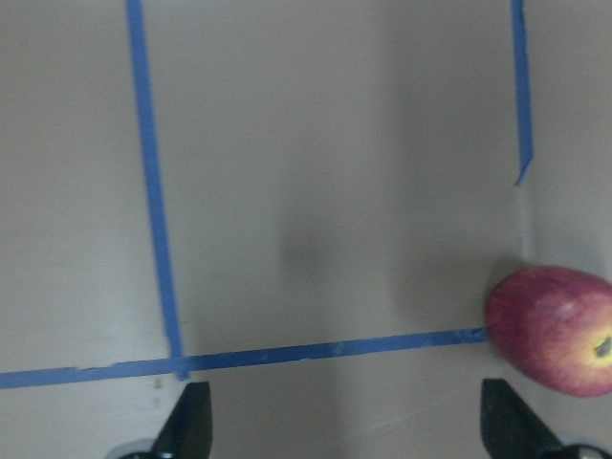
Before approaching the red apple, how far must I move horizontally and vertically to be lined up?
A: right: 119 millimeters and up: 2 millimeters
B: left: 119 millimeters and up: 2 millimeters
A
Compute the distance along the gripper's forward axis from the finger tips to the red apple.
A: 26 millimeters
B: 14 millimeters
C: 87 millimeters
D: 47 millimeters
C
